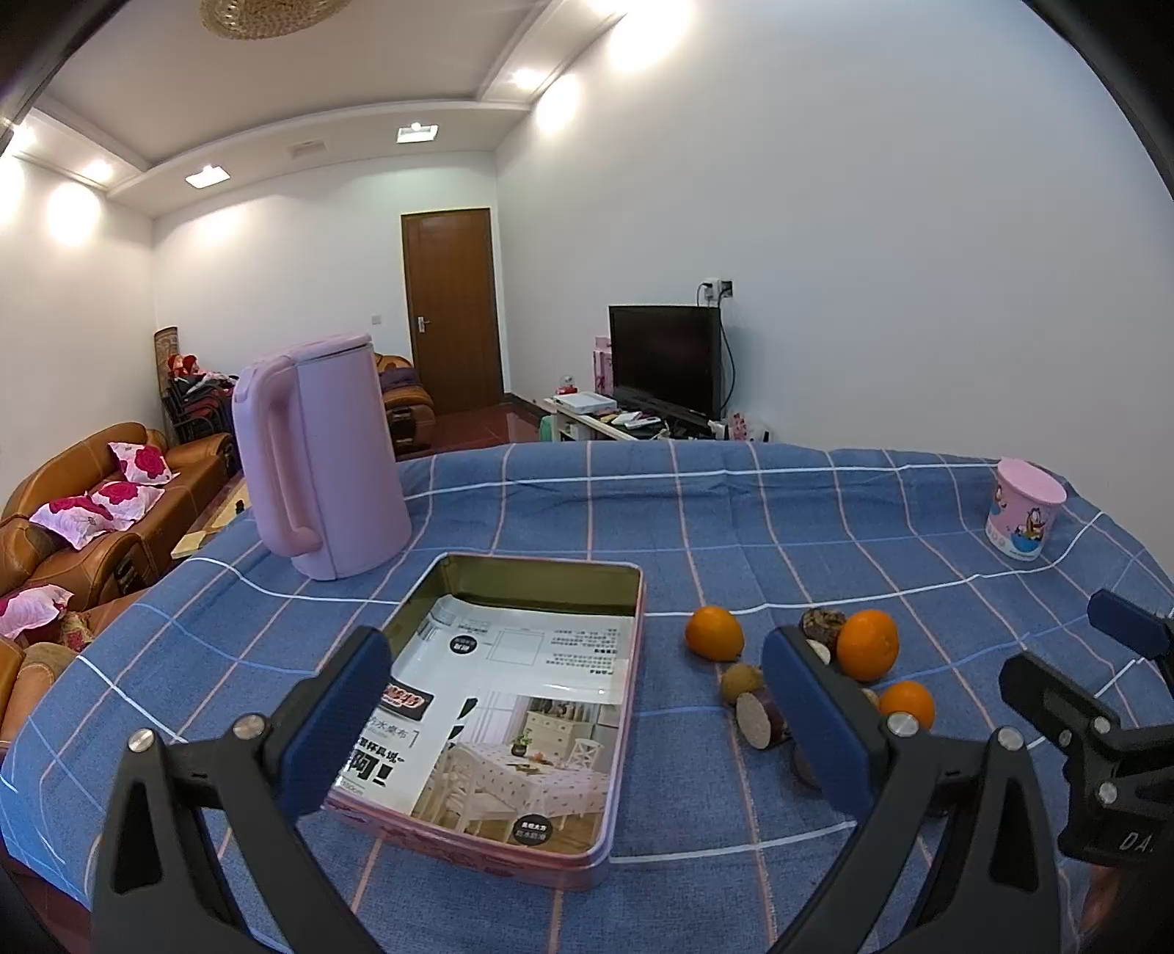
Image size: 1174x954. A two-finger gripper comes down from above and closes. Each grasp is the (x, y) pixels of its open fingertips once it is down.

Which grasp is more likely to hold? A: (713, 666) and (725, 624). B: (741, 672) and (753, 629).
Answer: A

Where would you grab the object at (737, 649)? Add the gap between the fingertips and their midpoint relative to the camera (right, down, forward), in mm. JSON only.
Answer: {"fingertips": [[673, 652], [748, 633]], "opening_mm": 56, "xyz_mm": [90, 92, 274]}

